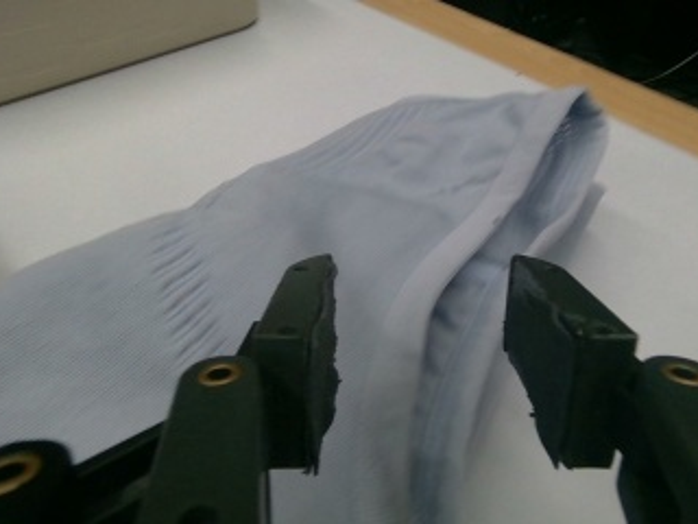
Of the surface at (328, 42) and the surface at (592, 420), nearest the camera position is the surface at (592, 420).
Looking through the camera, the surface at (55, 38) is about 12.0 inches away.
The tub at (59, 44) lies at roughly 12.2 inches from the camera.
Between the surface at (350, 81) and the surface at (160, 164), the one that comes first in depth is the surface at (160, 164).
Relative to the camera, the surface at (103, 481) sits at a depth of 2.5 inches.
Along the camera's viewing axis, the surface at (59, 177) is 10.5 inches out.
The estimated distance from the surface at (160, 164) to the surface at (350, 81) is 5.6 inches.
